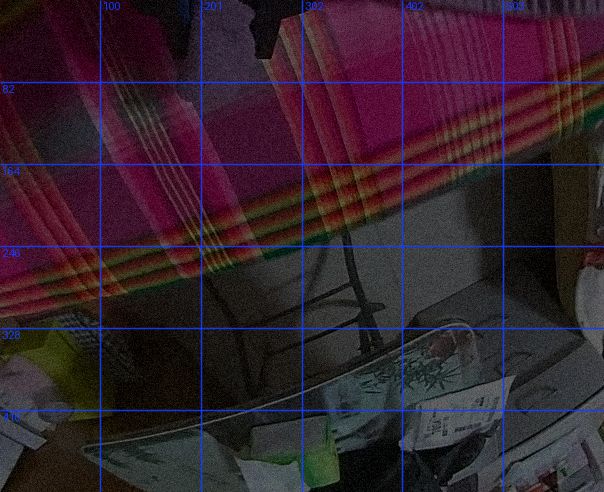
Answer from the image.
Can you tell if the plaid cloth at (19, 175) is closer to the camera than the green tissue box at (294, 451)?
yep
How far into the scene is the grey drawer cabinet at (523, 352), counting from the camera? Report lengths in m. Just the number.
0.934
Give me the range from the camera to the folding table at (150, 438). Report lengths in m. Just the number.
0.498
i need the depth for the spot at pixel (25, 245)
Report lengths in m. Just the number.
0.179
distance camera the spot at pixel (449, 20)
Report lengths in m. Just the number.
0.147
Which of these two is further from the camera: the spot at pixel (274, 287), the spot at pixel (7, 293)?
spot at pixel (274, 287)
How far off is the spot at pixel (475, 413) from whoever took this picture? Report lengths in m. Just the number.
0.522
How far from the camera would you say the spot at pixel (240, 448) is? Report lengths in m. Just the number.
0.525
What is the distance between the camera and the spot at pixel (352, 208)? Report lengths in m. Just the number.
0.190
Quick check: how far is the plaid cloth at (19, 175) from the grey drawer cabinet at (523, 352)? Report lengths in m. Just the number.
1.113
